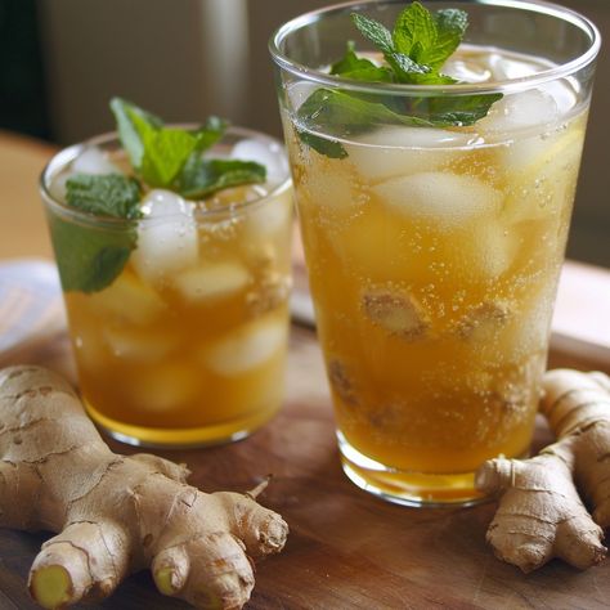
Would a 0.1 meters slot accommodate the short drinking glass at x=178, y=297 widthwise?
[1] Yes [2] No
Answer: 1
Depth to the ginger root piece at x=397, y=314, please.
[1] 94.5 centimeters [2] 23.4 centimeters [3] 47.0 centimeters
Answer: 3
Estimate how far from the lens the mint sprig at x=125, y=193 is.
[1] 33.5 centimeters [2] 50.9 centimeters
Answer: 2
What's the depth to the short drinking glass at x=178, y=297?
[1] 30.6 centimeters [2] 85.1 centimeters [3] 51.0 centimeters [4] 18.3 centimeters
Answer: 3
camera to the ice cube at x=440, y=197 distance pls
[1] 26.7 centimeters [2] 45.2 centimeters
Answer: 2
